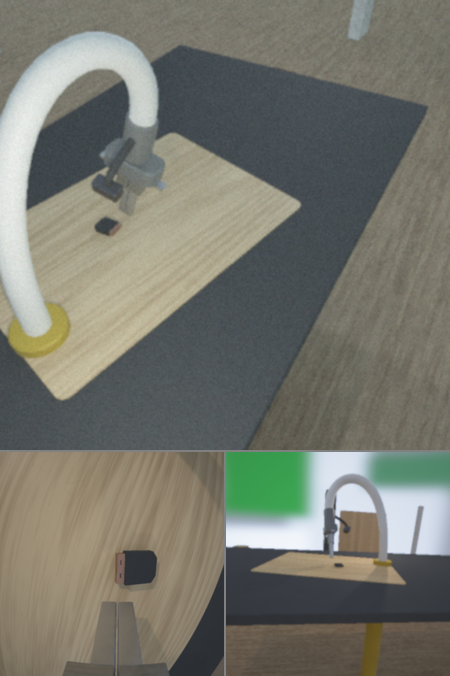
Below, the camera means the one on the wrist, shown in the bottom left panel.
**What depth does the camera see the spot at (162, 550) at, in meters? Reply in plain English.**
From where the picture was taken, the spot at (162, 550) is about 0.169 m away.

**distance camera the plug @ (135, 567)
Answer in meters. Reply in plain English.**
Relative to the camera, the plug @ (135, 567) sits at a depth of 0.152 m.

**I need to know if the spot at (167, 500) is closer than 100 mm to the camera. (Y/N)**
N.

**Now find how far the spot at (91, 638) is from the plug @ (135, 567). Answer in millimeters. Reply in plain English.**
In the real scene, the plug @ (135, 567) and the spot at (91, 638) are separated by 104 mm, point to point.

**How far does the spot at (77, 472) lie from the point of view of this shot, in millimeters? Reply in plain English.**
The spot at (77, 472) appears at a camera distance of 126 mm.

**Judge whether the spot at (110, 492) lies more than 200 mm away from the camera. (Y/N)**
N.

